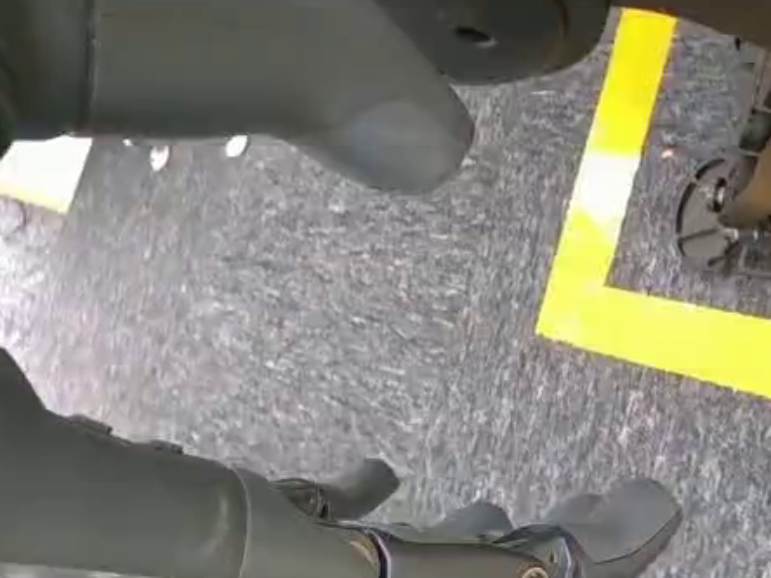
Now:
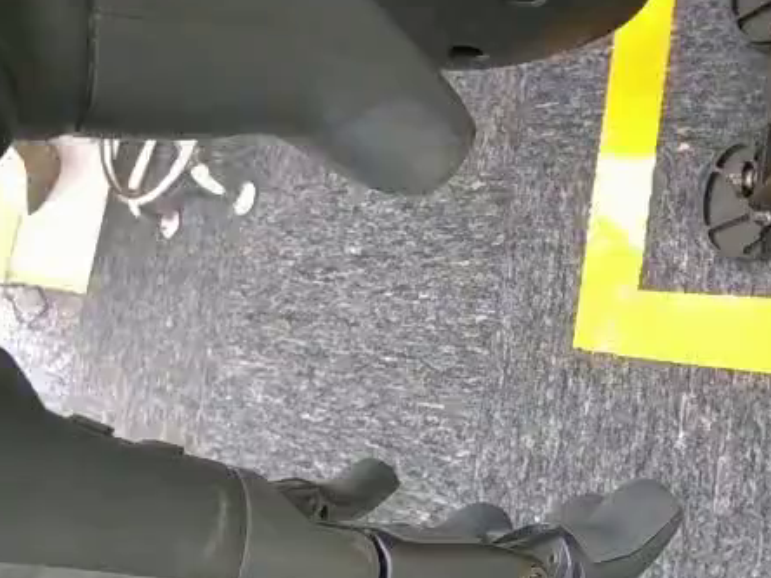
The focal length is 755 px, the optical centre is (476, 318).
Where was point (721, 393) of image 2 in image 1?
[668, 395]
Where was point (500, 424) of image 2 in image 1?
[456, 397]
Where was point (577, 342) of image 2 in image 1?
[539, 328]
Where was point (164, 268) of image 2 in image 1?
[148, 198]
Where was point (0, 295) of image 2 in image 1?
out of view
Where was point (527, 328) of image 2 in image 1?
[493, 309]
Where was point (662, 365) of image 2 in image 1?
[616, 361]
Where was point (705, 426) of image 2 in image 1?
[649, 425]
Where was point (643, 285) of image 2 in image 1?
[610, 282]
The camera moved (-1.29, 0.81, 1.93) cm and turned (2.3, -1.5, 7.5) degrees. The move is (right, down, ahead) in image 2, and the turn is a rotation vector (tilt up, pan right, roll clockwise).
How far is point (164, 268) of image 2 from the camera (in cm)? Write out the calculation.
Match in image 1: (148, 198)
Lens distortion: small
Without the rotation = (148, 198) rotated by (-2.3, 1.5, -7.5) degrees = (162, 272)
Disparity in y = 272 - 268 = 4 px, too small to triangulate
Depth ≈ 122.8 cm
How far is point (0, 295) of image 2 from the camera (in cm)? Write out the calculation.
Match in image 1: out of view, so can't triangulate
Depth ≈ 163.8 cm
